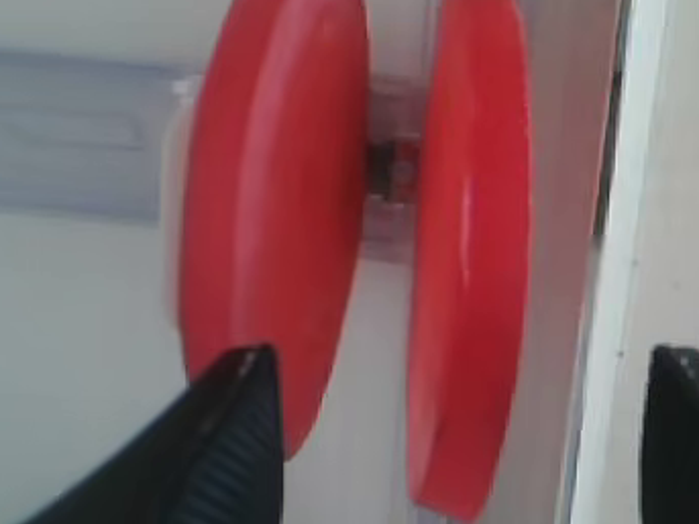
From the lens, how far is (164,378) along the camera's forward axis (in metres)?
0.231

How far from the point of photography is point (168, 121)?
211 mm

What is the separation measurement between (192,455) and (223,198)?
0.036 m

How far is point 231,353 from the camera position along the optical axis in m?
0.117

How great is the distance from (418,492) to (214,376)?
0.044 m

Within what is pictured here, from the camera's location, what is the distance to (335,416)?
22.6cm

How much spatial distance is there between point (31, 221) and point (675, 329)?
139 mm

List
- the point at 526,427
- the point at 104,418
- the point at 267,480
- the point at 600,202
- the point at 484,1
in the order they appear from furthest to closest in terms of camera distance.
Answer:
the point at 104,418 > the point at 526,427 > the point at 600,202 > the point at 484,1 > the point at 267,480

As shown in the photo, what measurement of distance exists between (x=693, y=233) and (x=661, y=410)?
3.85 inches

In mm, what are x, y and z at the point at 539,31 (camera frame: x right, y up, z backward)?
(36, 44, -187)

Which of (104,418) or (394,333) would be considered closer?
(394,333)

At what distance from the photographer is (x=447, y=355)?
0.123 meters

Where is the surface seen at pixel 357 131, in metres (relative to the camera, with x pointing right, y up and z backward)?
(0.001, 0.024, -0.183)

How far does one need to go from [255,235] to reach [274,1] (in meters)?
0.031

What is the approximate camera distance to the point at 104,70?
0.210 meters

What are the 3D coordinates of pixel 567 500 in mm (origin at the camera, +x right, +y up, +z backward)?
(47, -51, -216)

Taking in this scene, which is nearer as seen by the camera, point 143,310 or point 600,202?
point 600,202

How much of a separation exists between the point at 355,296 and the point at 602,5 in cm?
8.0

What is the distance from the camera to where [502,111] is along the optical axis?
122 millimetres

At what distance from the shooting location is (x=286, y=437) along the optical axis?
153 millimetres

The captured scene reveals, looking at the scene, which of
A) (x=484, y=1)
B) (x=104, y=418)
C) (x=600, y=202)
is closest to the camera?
(x=484, y=1)

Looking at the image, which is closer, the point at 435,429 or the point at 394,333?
the point at 435,429

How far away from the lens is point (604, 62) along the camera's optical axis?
0.611 ft
